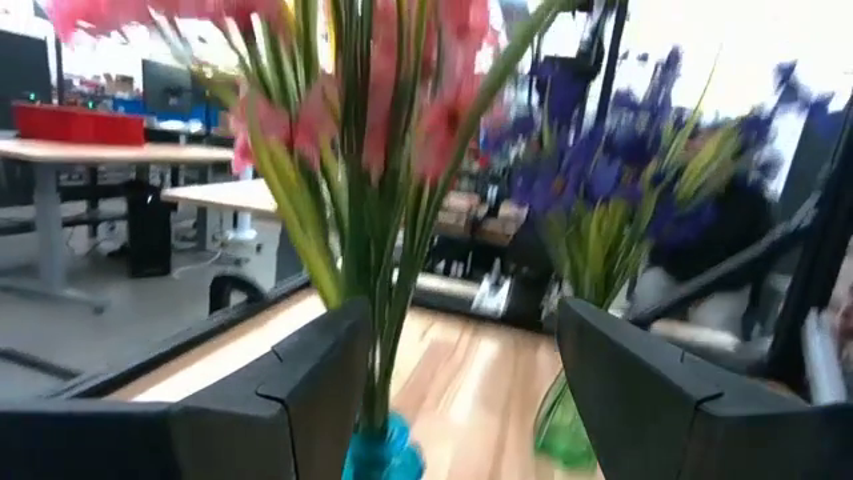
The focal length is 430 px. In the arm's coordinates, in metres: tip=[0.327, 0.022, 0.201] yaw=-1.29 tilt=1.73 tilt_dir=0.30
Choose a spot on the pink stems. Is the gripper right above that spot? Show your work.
Pink stems: at (360, 200)
Going straight down, the gripper lands: below the image
Offset right in the image ≈ -0.037 m
Offset up in the image ≈ 0.047 m
Image right, in the arm's axes = (cos(yaw), sin(yaw)) = (cos(-1.29), sin(-1.29)) = (0.277, -0.961)
Image up, in the arm's axes = (-sin(yaw), cos(yaw)) = (0.961, 0.277)
Move = offset right · image right + offset up · image up = -0.037 · (0.277, -0.961) + 0.047 · (0.961, 0.277) = (0.035, 0.049) m
Target = tip + move = (0.327, 0.022) + (0.035, 0.049) = (0.362, 0.071) m
Length of the move = √(0.035² + 0.049²) = 0.060 m
Lined up (within 0.02 m)? 0.060 ≥ 0.02, so no
